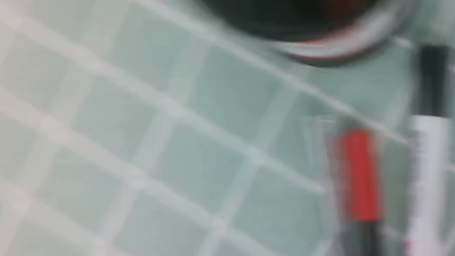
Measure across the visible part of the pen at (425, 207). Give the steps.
Actual size ≈ 1.5 cm
Edge pixels: (410, 207), (443, 209)
Apparent size = √((443 - 410)² + (209 - 207)²) = 33 px
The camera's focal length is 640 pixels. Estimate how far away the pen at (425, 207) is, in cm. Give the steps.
Depth = focal length · actual size / apparent size = 640 · 1.5 / 33 = 29.1 cm
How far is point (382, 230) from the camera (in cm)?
29.5
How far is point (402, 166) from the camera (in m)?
0.295
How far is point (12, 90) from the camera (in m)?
0.330
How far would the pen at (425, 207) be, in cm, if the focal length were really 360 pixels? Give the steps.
Depth = focal length · actual size / apparent size = 360 · 1.5 / 33 = 16.4 cm
